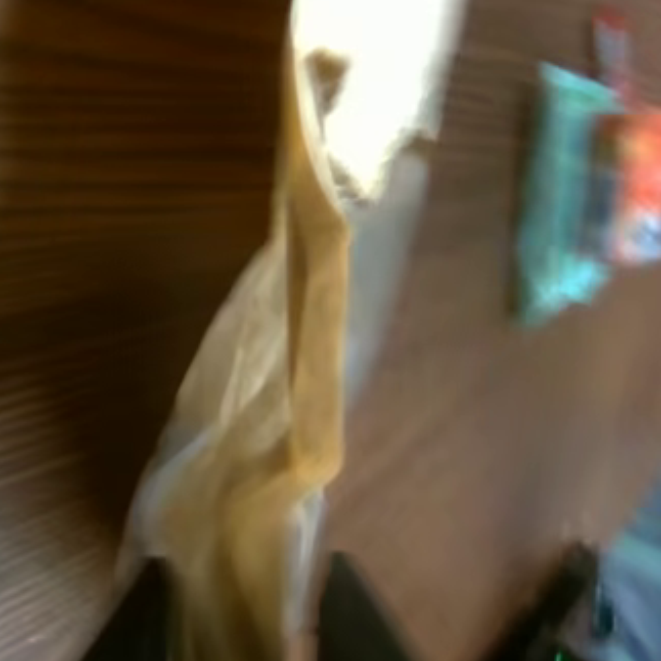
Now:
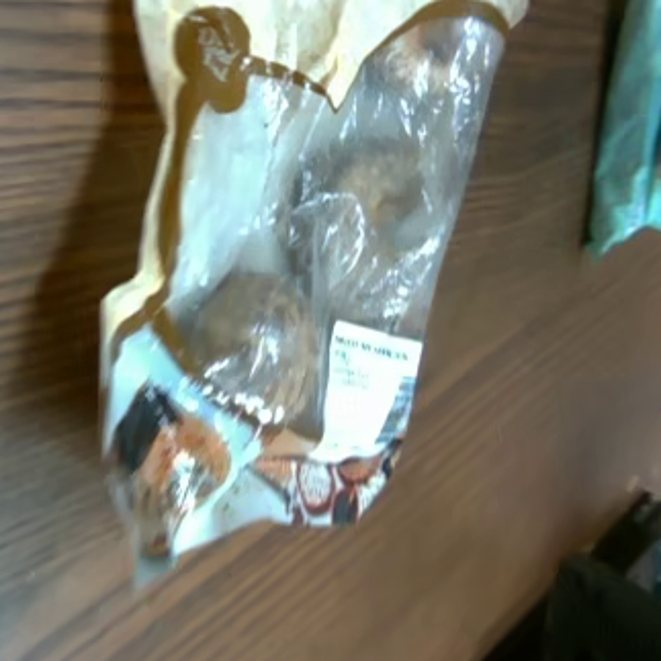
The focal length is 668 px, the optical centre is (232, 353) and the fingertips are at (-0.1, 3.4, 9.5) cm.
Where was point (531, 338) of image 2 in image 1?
[471, 400]
